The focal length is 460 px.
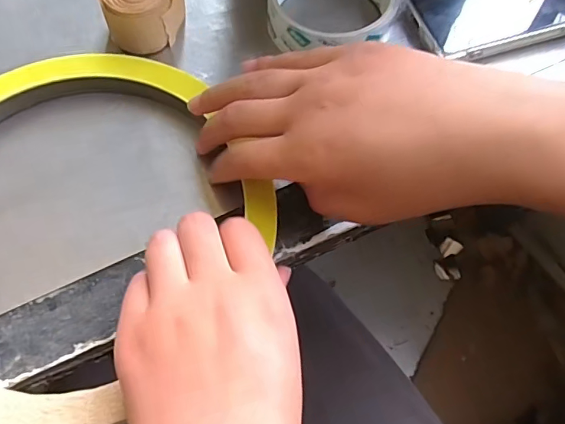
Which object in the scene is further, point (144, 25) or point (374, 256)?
point (374, 256)

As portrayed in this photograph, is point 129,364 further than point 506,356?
No

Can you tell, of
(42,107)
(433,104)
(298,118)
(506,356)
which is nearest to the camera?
(433,104)

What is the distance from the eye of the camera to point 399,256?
103.8cm

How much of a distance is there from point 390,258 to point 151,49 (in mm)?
816

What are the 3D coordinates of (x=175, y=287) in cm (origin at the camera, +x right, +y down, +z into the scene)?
(-4.6, 3.2, 19.3)

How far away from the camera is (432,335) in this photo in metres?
1.012

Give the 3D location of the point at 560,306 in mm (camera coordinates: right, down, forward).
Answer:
(590, 204, 1034)

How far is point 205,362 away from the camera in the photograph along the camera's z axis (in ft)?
0.576

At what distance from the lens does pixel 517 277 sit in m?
1.074

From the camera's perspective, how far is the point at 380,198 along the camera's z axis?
0.215 m

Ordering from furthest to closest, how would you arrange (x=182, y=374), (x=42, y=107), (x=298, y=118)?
1. (x=42, y=107)
2. (x=298, y=118)
3. (x=182, y=374)

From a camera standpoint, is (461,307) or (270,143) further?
(461,307)

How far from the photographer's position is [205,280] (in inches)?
7.58

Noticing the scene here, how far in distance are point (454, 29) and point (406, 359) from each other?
0.705 metres

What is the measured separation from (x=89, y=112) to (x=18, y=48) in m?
0.085

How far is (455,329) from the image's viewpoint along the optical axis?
1016 millimetres

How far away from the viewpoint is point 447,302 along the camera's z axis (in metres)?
1.041

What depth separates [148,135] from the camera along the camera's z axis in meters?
0.291

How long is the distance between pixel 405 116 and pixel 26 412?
218 millimetres

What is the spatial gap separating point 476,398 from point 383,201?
2.972 ft

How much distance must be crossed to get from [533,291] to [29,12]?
1083mm

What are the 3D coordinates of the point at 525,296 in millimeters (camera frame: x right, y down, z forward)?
(531, 189, 1061)
